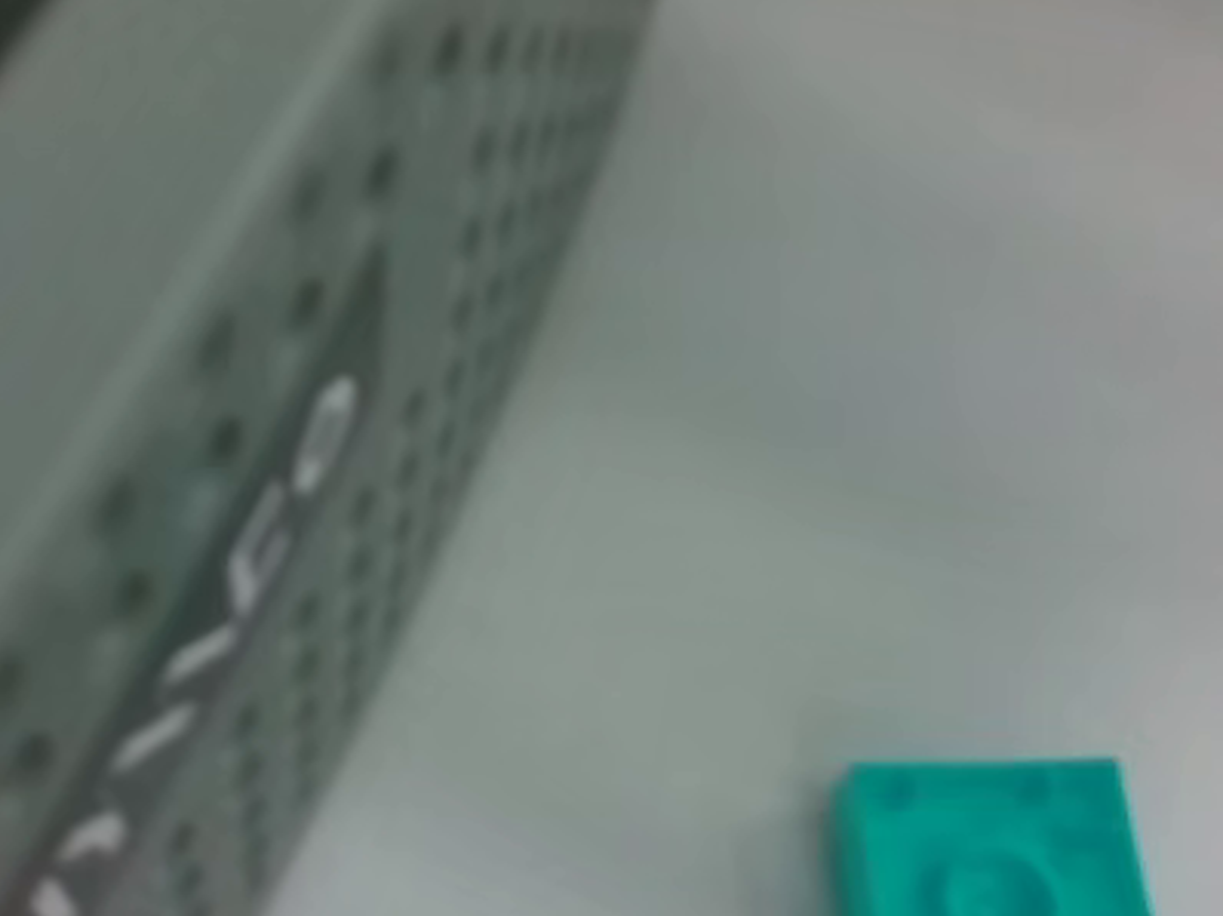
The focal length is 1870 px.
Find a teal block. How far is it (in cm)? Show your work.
Location: (987, 877)
Endpoints: (841, 912), (1148, 902)
Span in the image = sqrt((1148 - 841)**2 + (912 - 902)**2) = 307 px
Actual span ~ 3.3 cm
Distance from the camera = focal length * actual span / span in the image = 1870 * 3.3 / 307 = 20.1 cm
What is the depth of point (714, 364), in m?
0.245
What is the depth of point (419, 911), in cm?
21.4
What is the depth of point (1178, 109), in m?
0.266
